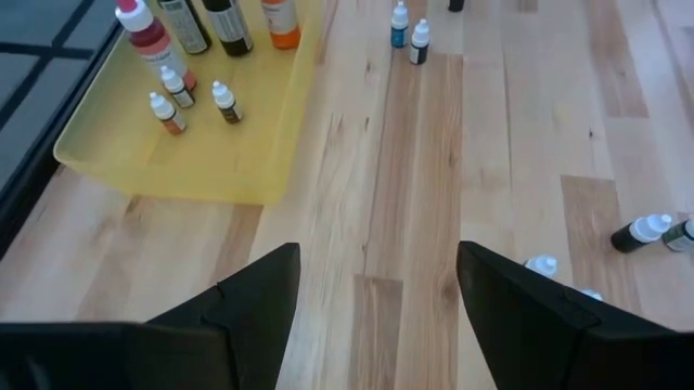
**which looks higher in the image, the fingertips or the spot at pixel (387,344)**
The fingertips are higher in the image.

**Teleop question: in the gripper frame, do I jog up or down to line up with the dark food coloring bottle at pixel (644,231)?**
In the gripper's frame, pointing straight at the dark food coloring bottle at pixel (644,231) requires the gripper to move down.

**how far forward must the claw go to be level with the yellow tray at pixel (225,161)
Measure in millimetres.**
Approx. 239 millimetres.

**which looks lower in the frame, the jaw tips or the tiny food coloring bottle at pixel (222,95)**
In the frame, the jaw tips appear lower than the tiny food coloring bottle at pixel (222,95).

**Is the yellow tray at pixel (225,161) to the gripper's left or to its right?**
Confirmed: left.

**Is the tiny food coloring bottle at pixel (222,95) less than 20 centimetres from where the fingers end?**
nope

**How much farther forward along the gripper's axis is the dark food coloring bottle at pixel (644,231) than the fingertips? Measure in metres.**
The dark food coloring bottle at pixel (644,231): 0.136 metres.

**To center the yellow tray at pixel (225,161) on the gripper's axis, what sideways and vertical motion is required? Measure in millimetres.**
The alignment correction needed for the yellow tray at pixel (225,161) in the gripper's own frame is 133 millimetres left and 28 millimetres down.

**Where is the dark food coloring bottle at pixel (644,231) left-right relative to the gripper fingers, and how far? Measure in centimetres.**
Approximately 20.6 centimetres right.

